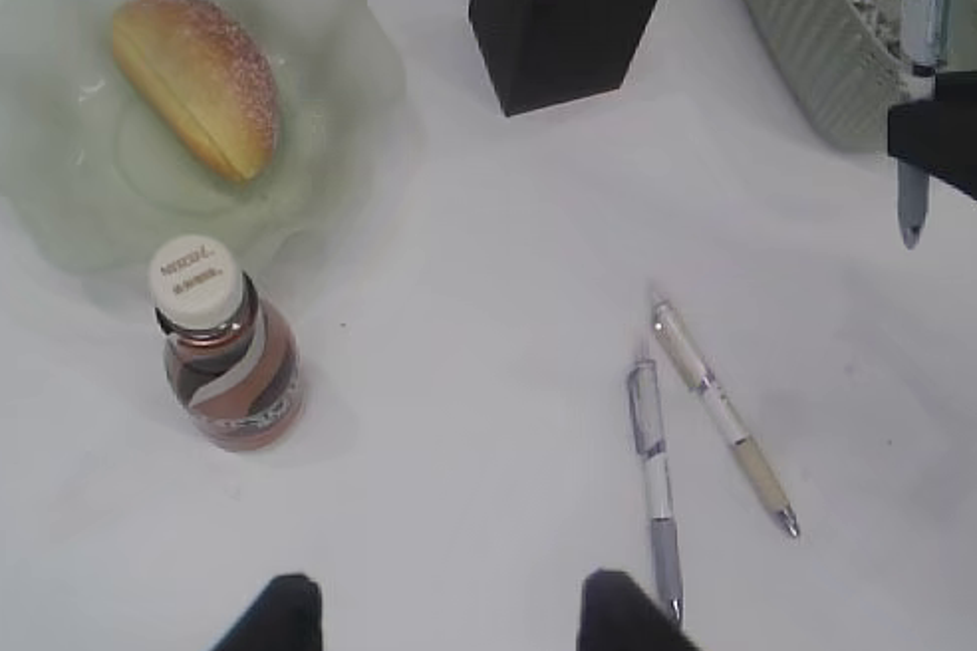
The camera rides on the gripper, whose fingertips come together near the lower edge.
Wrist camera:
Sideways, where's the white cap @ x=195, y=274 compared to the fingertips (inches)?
3.4 inches left to line up with the white cap @ x=195, y=274.
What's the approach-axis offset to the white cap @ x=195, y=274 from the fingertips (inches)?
It's 9.2 inches.
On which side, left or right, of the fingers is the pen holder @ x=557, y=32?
I'd say right.
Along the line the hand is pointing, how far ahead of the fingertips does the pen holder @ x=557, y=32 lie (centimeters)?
Looks like 42.1 centimeters.
